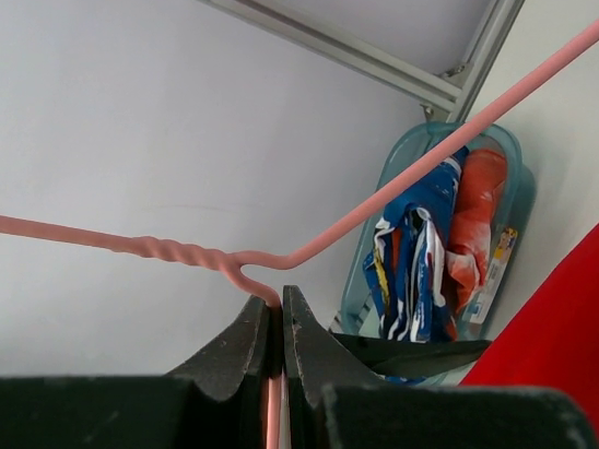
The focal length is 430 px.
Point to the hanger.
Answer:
(372, 202)

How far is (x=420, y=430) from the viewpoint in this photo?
0.032 metres

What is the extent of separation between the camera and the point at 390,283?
0.503 meters

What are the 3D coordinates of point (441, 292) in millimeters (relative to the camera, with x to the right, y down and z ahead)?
(154, 74, 468)

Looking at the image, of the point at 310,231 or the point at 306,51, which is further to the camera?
the point at 310,231

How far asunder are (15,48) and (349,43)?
42.6cm

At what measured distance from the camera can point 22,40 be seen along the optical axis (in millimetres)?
514

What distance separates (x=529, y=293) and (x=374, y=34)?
43.2cm

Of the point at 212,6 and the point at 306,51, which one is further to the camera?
the point at 306,51

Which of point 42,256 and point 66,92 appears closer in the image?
point 66,92

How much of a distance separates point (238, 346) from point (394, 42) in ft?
2.241

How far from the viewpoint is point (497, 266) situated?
1.733 ft

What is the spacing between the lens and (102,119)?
1.900ft

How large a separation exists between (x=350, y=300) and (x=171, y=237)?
34.8cm

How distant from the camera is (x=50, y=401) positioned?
0.032m

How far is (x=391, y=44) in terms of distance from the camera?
67.6 cm

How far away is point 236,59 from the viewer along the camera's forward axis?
59.2cm

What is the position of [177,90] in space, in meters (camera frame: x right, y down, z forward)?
(-0.168, -0.185, 0.587)
